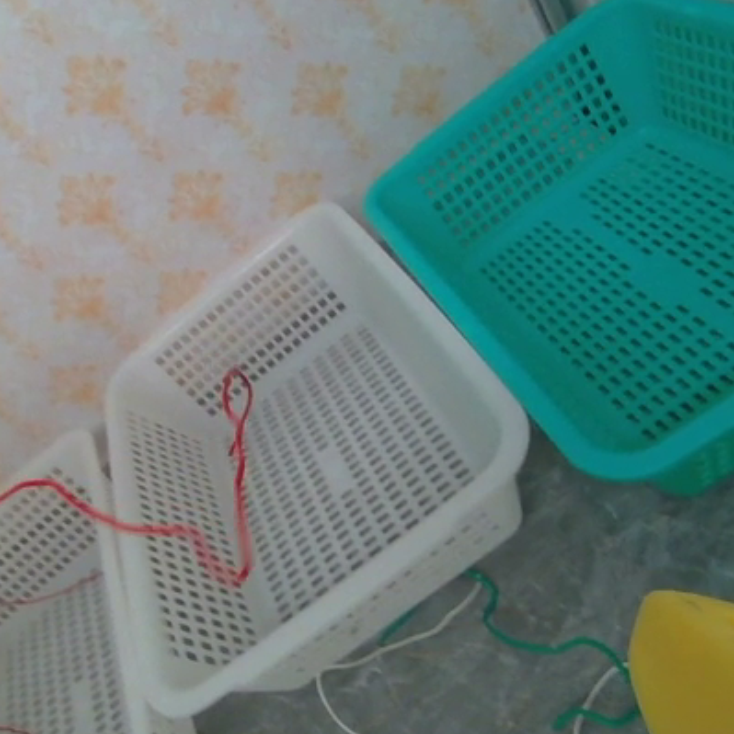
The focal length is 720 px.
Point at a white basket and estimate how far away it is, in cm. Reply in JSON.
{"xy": [389, 442], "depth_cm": 54.3}
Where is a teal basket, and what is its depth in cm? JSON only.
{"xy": [642, 221], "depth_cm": 52.8}
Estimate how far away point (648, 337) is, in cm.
47.1
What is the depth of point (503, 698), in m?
0.391
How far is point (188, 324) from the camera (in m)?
0.640
